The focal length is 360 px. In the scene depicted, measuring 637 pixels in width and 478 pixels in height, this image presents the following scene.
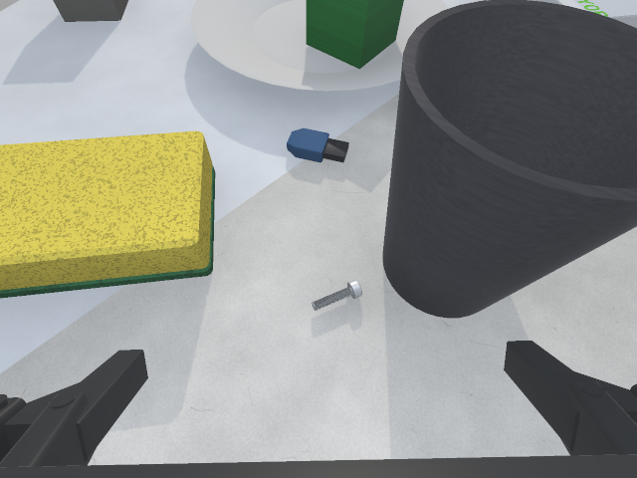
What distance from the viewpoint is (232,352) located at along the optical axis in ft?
0.469

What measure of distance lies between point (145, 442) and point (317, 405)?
61 mm

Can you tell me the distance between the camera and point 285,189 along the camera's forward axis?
0.618ft

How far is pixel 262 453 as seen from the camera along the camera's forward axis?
12.5 centimetres

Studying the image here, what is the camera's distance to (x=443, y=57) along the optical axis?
11.2cm

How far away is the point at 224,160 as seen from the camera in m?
0.199

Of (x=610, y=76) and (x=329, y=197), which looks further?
(x=329, y=197)

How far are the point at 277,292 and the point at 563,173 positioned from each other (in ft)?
0.389

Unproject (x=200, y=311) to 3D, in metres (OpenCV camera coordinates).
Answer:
(-0.050, 0.030, 0.152)

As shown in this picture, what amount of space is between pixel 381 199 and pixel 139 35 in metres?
0.222

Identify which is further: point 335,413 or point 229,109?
point 229,109

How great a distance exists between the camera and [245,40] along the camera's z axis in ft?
0.823

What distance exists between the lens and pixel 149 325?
0.485 ft

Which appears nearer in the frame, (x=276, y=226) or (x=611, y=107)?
(x=611, y=107)

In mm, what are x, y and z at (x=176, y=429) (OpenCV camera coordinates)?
(-51, 68, 128)

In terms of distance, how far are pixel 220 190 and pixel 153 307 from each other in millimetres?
67

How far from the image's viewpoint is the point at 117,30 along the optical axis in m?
0.266

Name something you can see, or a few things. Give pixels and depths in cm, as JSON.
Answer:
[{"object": "sponge", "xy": [105, 212], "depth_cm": 14.3}, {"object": "USB stick", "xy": [316, 145], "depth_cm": 19.4}, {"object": "plate", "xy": [284, 48], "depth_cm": 25.1}, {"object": "cup", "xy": [526, 114], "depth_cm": 12.9}, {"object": "block", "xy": [352, 28], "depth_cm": 22.1}, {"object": "bolt", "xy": [339, 295], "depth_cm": 15.1}]
